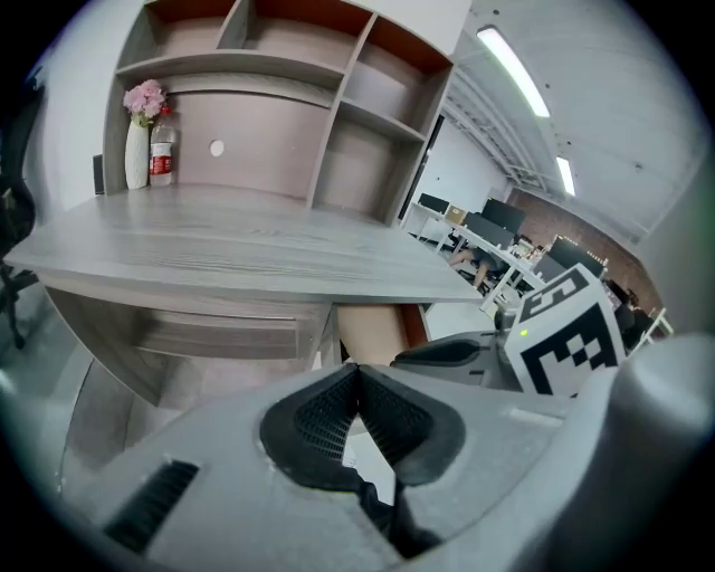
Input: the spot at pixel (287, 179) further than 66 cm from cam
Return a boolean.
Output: false
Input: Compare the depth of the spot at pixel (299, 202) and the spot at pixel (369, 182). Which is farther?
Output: I think the spot at pixel (369, 182).
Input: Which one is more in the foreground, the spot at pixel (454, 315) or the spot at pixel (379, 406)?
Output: Going with the spot at pixel (379, 406).
